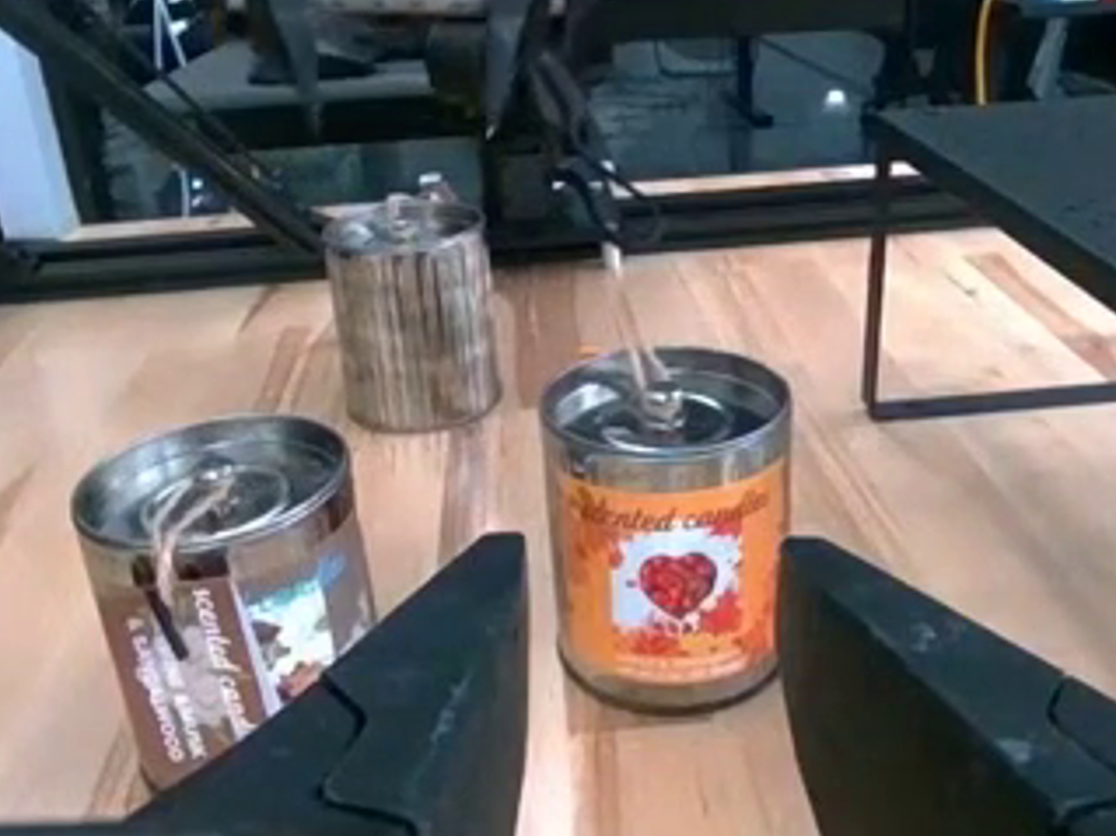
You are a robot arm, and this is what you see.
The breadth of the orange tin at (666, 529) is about 6.9 cm.
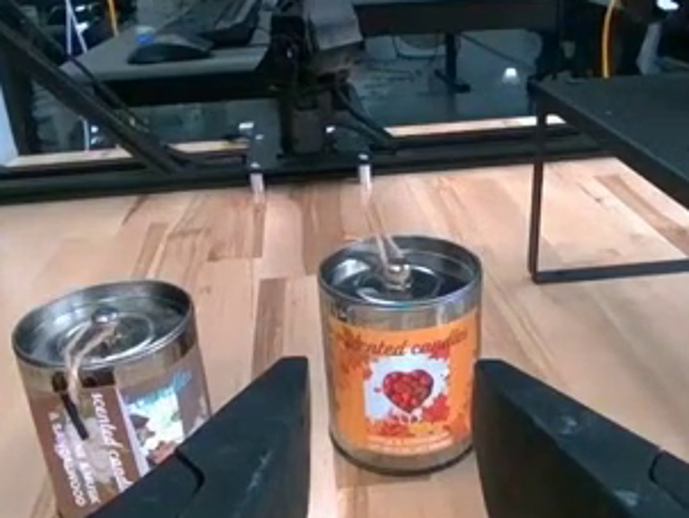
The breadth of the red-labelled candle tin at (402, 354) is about 6.9 cm.
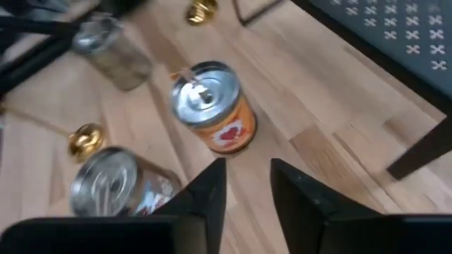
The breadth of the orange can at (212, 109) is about 6.7 cm.
